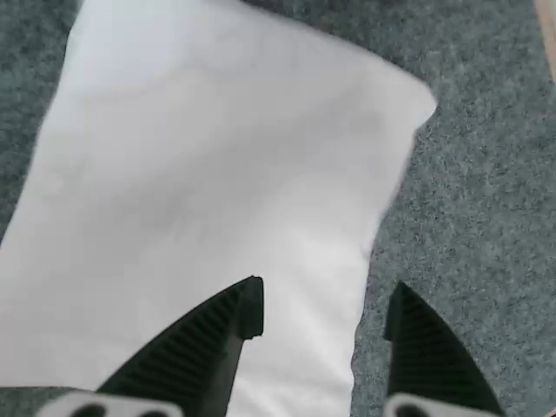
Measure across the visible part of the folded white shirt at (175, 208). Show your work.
Actual span ≈ 15.7 cm
Edges: (31, 168), (369, 263)
Span in the image = sqrt((369 - 31)^2 + (263 - 168)^2) = 351 px
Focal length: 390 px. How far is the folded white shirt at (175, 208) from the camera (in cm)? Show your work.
Depth = focal length * actual span / span in the image = 390 * 15.7 / 351 = 17.4 cm
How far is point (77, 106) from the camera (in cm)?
15.5
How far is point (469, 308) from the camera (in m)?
0.226
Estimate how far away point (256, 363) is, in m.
0.194
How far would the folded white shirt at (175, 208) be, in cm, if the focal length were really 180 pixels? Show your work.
Depth = focal length * actual span / span in the image = 180 * 15.7 / 351 = 8.1 cm
